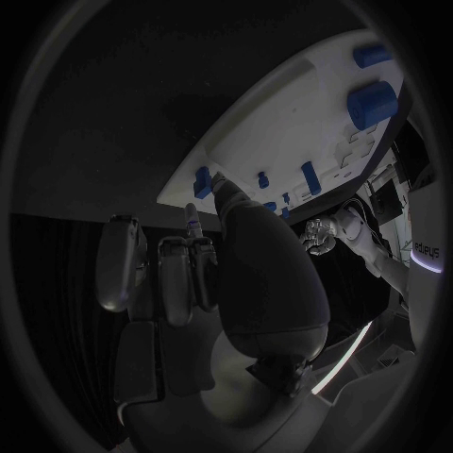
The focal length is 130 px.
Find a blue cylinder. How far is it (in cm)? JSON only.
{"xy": [309, 172], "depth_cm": 14.7}
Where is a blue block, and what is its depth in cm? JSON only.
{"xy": [202, 188], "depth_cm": 13.7}
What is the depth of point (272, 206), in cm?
30.2
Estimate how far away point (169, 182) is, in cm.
15.4
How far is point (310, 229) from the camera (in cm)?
38.4
